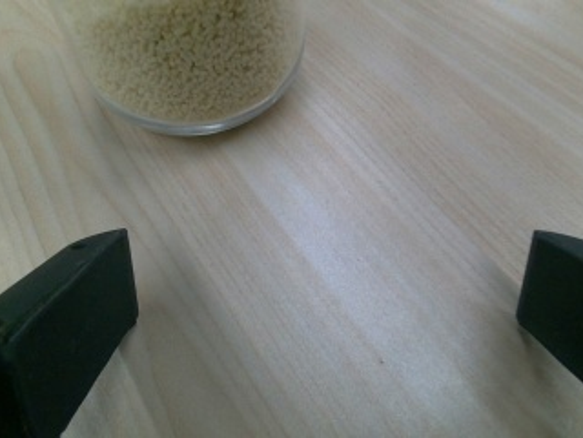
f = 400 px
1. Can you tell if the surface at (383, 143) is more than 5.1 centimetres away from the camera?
Yes
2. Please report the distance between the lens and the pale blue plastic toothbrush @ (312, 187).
Pale blue plastic toothbrush not visible
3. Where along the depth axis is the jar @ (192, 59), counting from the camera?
9 centimetres
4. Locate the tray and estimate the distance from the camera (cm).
Not in this picture
